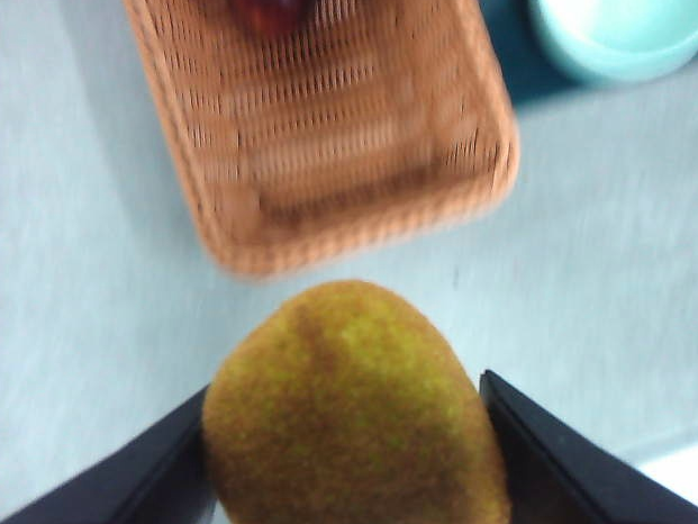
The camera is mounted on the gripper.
the golden fruit at (353, 412) depth estimate ... 8 cm.
the wicker basket at (329, 163) → the golden fruit at (353, 412) length ... 28 cm.
the desk at (598, 287) camera range ... 36 cm.
the wicker basket at (329, 163) depth value ... 35 cm.
depth reading for the spot at pixel (658, 397) ... 36 cm.
farther from camera (the spot at pixel (84, 173) vs the spot at pixel (391, 331)) ... The spot at pixel (84, 173).
the spot at pixel (340, 376) camera range ... 9 cm.
the spot at pixel (10, 28) depth from viewpoint ... 36 cm.
